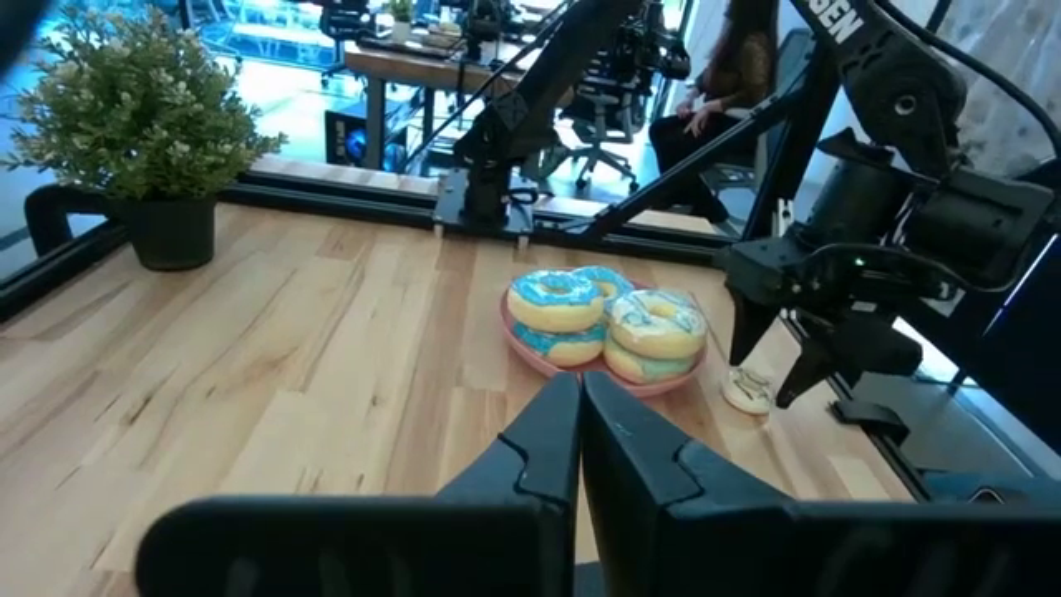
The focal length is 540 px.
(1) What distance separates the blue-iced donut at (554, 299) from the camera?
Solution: The blue-iced donut at (554, 299) sits about 46.7 centimetres away.
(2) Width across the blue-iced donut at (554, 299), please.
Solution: 8.3 centimetres or so.
